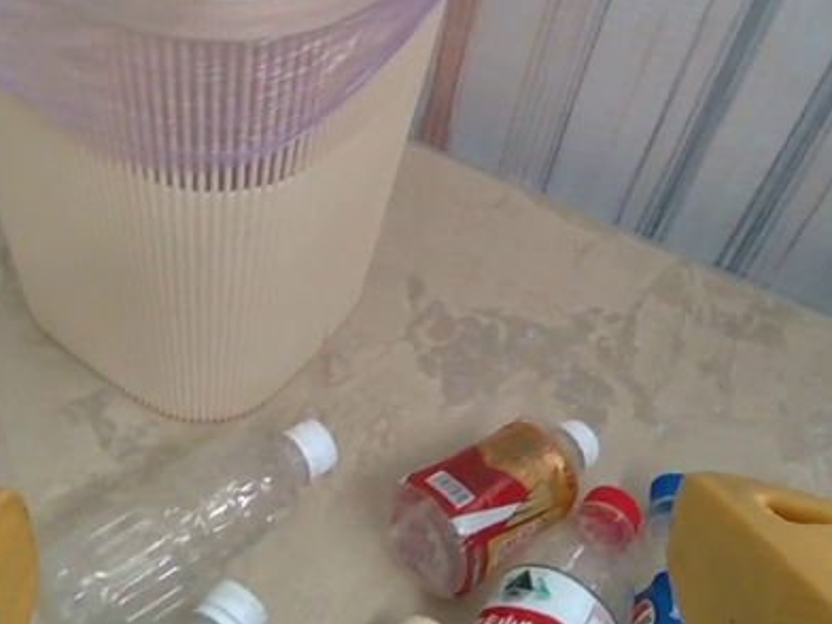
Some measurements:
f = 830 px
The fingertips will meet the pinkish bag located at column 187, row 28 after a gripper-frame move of 57 mm left, 0 mm up and 230 mm forward.
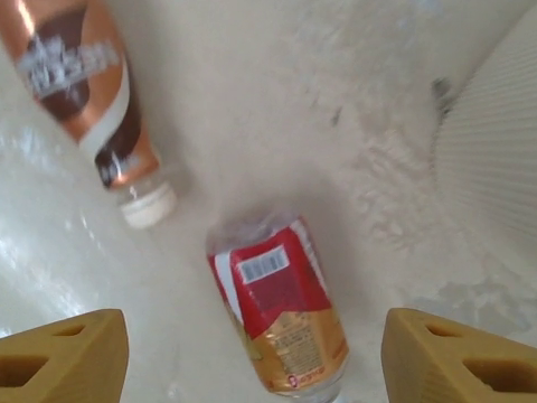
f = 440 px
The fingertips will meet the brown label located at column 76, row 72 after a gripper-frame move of 91 mm left, 17 mm up and 149 mm forward.
